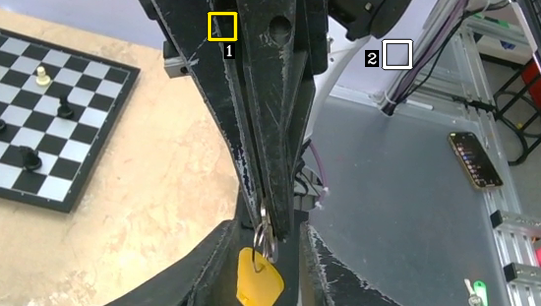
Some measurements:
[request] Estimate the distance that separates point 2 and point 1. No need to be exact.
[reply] 78 cm
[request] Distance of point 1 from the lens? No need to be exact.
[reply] 14 cm
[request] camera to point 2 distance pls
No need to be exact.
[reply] 86 cm
